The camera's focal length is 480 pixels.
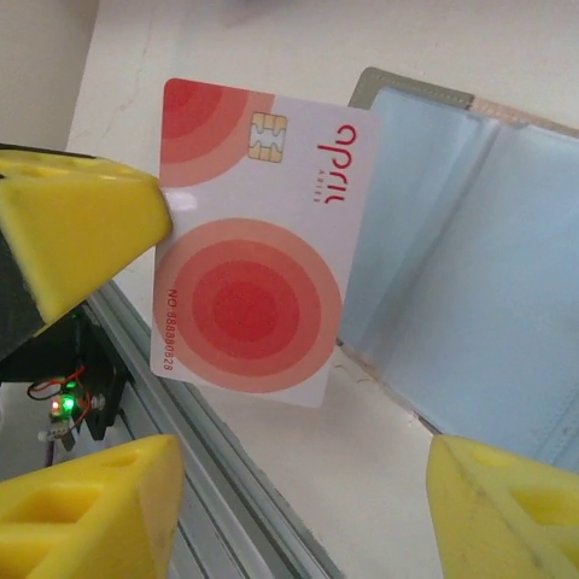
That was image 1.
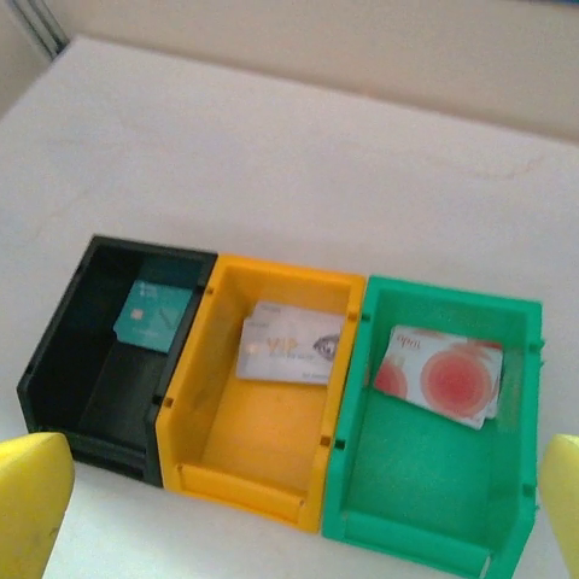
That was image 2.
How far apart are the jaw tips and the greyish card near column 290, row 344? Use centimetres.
31.1 cm
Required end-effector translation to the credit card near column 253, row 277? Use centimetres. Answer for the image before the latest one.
1.4 cm to the left; 1.8 cm up; 4.6 cm forward
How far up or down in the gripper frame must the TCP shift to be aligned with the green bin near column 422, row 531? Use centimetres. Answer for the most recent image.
20.0 cm down
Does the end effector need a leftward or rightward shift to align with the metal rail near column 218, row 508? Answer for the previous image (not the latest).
Left
